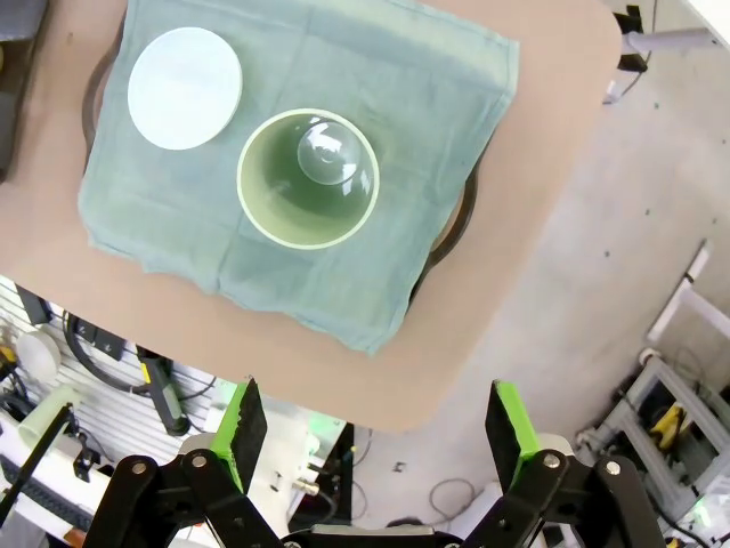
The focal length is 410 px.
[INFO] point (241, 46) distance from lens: 33.5 cm
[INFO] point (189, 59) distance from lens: 30.2 cm
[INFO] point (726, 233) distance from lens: 120.2 cm
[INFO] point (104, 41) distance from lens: 32.8 cm
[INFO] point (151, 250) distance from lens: 40.6 cm
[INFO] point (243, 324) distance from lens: 47.6 cm
